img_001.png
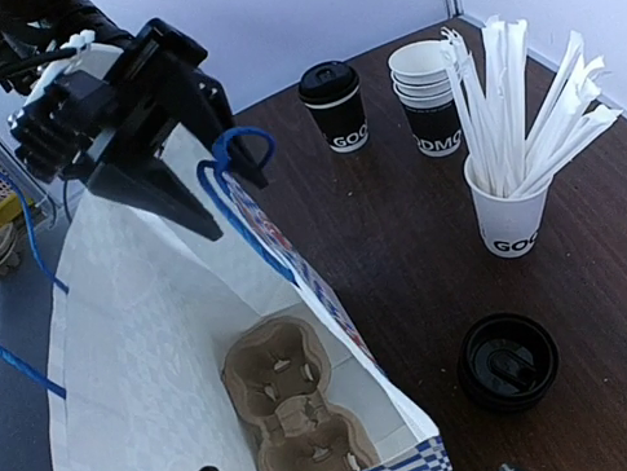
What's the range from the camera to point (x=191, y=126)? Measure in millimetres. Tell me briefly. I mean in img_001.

About 210 mm from the camera.

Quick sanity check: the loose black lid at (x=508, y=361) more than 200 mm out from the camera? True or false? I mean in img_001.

true

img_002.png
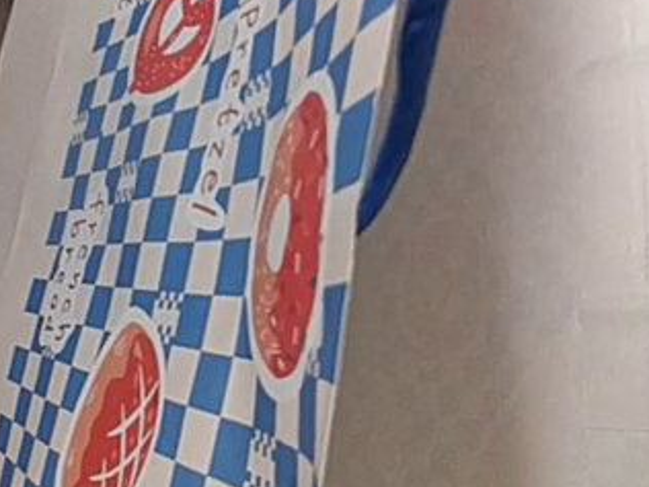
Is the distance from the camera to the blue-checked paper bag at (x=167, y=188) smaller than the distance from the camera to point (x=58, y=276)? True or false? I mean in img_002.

true

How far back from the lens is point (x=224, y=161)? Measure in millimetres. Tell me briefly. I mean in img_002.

Depth: 153 mm.

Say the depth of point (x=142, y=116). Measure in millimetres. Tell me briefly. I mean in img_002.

Roughly 194 mm from the viewpoint.

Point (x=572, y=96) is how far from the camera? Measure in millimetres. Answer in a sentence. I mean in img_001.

I'd say 273 mm.

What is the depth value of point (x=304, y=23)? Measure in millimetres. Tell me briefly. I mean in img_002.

Close to 124 mm.

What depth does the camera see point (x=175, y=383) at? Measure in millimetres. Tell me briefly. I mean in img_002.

Looks like 149 mm.

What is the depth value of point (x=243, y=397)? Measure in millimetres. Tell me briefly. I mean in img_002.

Roughly 129 mm.

